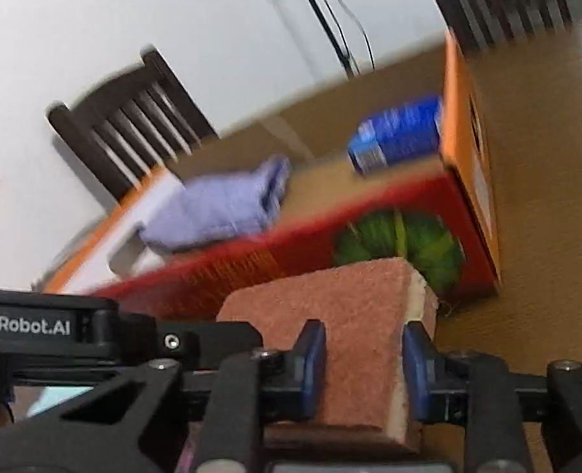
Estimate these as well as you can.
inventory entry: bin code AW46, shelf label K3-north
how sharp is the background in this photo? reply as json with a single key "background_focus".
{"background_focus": "blurry"}

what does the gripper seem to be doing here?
grasping a reddish-brown, sponge-like block

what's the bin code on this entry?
AW46

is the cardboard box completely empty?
no, it has things in it

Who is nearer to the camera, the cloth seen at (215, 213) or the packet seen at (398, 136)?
packet

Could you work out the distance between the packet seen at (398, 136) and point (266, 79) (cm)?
137.3

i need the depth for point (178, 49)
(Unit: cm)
126.5

